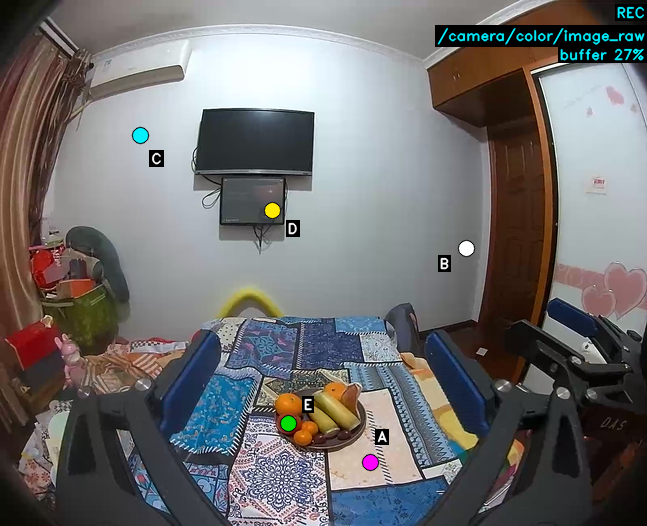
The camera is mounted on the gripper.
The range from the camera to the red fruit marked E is 0.4m.
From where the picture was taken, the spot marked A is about 0.3m away.
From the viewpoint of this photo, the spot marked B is 2.0m away.
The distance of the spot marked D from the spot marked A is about 1.3m.
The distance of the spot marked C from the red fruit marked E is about 1.8m.
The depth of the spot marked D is 1.4m.
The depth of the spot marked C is 1.2m.
